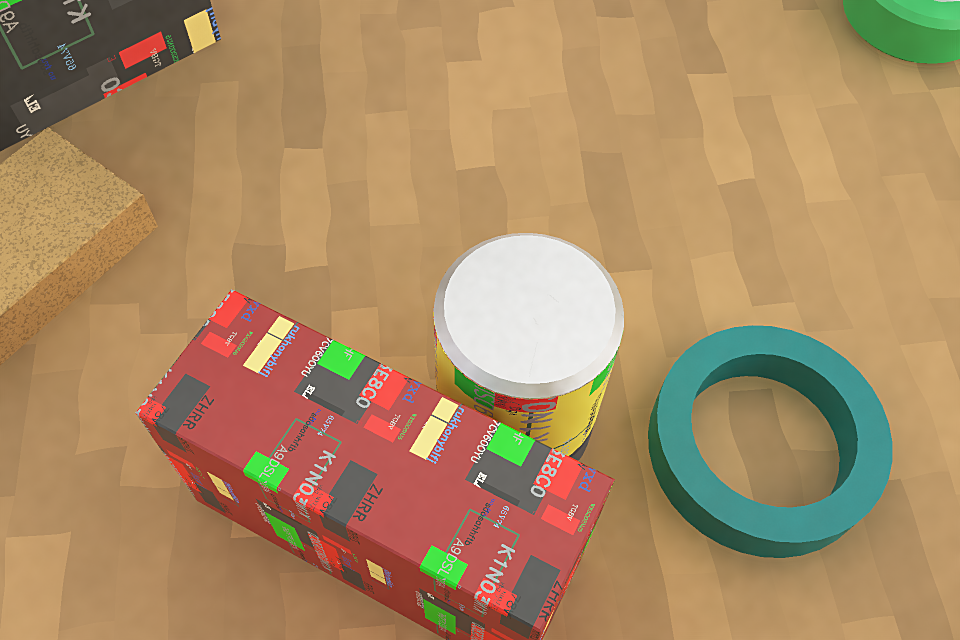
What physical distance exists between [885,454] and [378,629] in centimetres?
24.0

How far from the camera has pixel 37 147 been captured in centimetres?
50.2

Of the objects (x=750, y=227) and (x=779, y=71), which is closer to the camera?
(x=750, y=227)

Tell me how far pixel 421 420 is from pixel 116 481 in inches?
6.92

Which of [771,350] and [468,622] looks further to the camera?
[771,350]

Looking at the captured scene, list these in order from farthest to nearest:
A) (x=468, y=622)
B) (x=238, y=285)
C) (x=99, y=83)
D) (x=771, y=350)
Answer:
(x=99, y=83)
(x=238, y=285)
(x=771, y=350)
(x=468, y=622)

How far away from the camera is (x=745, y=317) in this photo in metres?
0.497

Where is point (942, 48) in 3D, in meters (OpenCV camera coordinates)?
(0.276, -0.162, 0.573)

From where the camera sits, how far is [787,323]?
49.6 centimetres

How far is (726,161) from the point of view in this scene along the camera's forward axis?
54.8 cm

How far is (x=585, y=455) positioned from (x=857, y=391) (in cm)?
13.1

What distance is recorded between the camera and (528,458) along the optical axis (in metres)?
0.349

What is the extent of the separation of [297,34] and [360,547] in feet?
1.172

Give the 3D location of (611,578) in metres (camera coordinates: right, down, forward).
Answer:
(0.059, 0.115, 0.429)

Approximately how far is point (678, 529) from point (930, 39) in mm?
340

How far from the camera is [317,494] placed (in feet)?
1.117

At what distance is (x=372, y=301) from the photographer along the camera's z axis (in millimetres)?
496

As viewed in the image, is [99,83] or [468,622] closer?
[468,622]

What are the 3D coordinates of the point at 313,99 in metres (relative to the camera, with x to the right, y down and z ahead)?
(-0.097, -0.129, 0.563)

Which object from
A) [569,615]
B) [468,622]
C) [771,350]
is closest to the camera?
[468,622]

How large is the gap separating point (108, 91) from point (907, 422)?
0.469 m

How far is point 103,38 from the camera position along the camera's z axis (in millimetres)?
528

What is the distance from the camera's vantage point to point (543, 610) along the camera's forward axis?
0.323 meters
